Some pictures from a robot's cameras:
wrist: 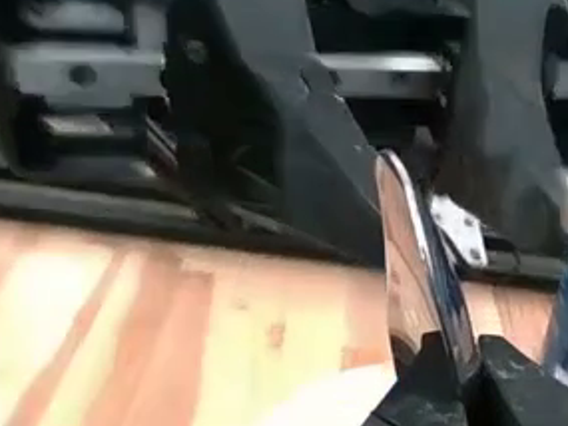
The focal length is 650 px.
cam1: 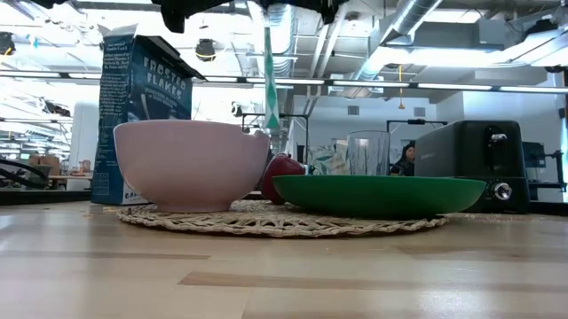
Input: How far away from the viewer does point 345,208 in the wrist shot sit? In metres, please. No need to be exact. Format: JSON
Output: {"value_m": 0.13}
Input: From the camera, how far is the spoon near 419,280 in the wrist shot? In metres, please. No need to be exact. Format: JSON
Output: {"value_m": 0.11}
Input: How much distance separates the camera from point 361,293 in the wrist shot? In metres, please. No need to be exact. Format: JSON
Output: {"value_m": 0.54}
